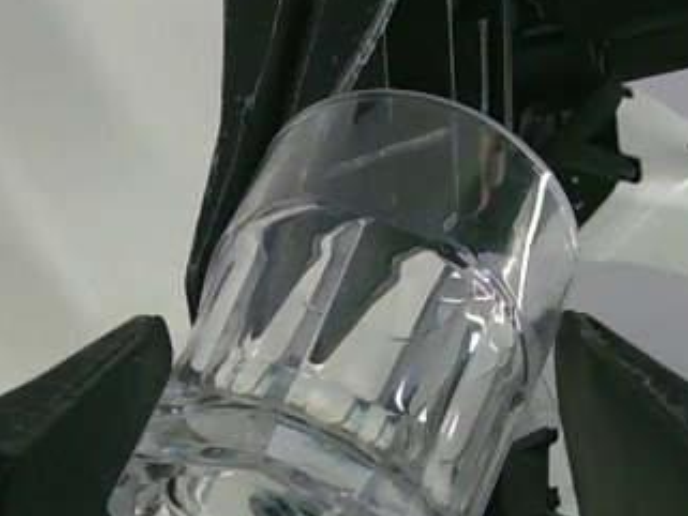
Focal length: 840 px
I'd like the distance from the camera to the point at (427, 116). (in centimetres) A rough figure will do.
around 14 cm
how much deeper in the frame is the point at (245, 465) than the point at (20, 446)
(in centimetres) A rough figure will do.
around 2 cm
Say the depth of the point at (236, 497). (in centimetres) A rough figure will do.
around 12 cm
If I'm looking through this camera, how far away is the point at (262, 350)? (in centimetres) A rough figure will do.
around 12 cm
